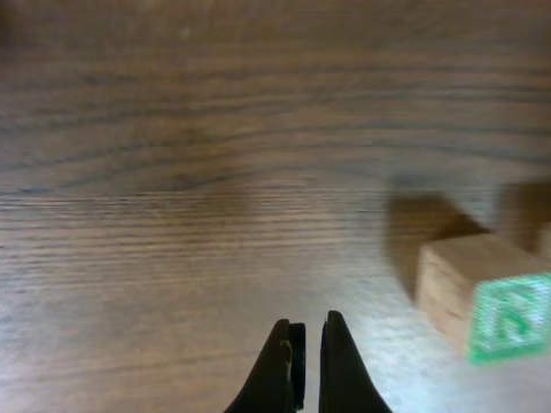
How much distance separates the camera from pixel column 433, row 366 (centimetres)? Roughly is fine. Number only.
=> 15
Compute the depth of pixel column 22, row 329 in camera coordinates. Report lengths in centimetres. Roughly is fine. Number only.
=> 12
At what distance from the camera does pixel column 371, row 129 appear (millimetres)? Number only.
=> 115
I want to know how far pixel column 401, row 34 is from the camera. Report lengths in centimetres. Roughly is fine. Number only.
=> 11
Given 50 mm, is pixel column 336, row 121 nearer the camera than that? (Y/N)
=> N
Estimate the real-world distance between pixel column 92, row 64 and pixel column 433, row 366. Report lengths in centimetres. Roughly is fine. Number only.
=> 16
